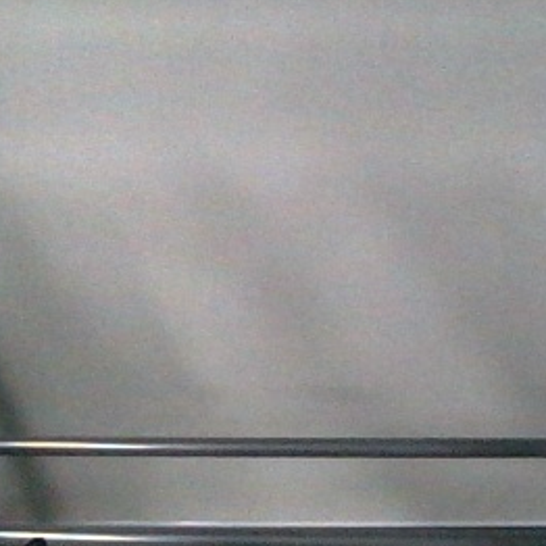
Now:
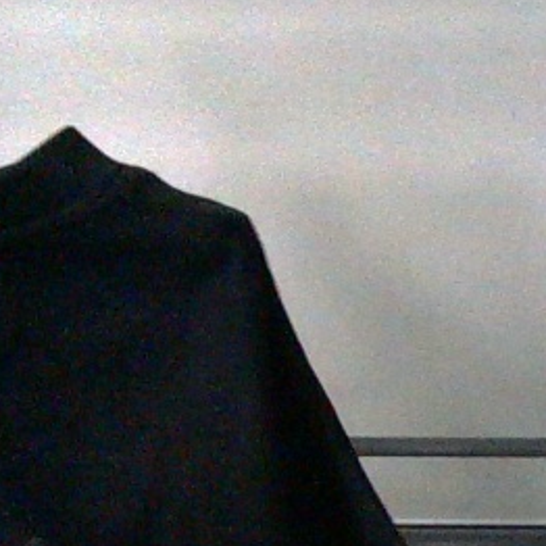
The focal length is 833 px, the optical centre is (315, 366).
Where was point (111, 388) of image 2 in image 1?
moved
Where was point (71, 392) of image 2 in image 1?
moved
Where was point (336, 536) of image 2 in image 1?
moved
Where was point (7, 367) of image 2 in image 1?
moved
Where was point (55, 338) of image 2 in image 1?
moved
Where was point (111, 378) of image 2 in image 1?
moved
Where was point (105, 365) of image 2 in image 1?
moved
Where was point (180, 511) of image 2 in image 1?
moved
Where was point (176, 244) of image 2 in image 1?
moved
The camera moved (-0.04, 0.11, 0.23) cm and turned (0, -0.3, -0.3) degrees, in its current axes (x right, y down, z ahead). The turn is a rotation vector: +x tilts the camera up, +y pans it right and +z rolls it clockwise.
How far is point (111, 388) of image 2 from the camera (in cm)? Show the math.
Match in image 1: it moved, so can't triangulate
Depth by eye ≈ 24.3 cm
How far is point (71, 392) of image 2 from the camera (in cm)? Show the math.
Match in image 1: it moved, so can't triangulate
Depth by eye ≈ 24.3 cm
